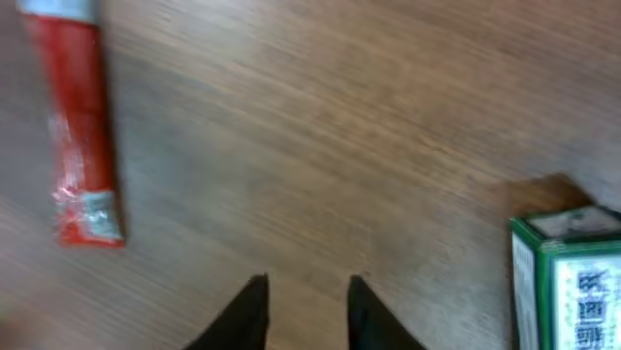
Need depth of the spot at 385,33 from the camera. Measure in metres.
The camera is 0.117 m from the spot at 385,33.
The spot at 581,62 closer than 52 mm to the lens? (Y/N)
N
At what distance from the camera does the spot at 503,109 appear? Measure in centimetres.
About 11.6 cm from the camera.
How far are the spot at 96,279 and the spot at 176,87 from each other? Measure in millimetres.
Just about 148 mm.
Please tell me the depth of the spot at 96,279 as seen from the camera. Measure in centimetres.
20.6 cm, roughly.
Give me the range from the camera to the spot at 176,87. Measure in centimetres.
14.5 cm, roughly.
